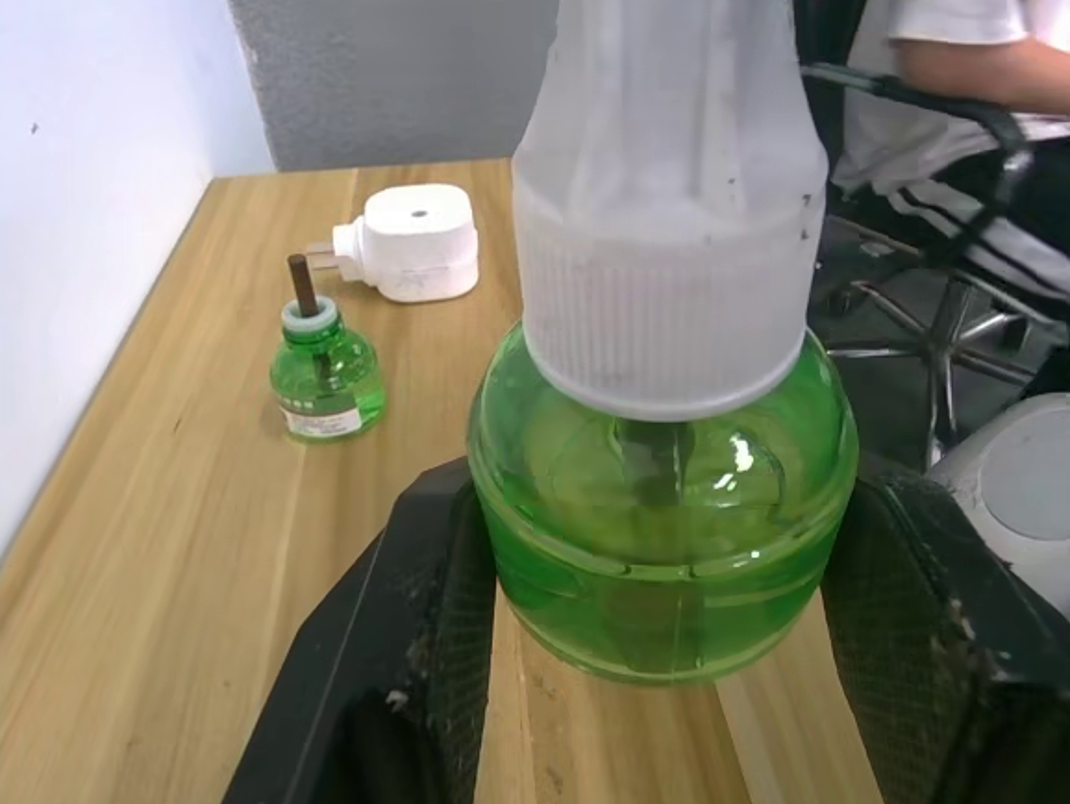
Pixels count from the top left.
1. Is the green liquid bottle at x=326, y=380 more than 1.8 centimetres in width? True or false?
True.
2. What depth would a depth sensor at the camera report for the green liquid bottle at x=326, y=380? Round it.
29 centimetres from the camera.
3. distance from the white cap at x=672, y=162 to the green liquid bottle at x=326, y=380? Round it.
Best guess: 26 centimetres.
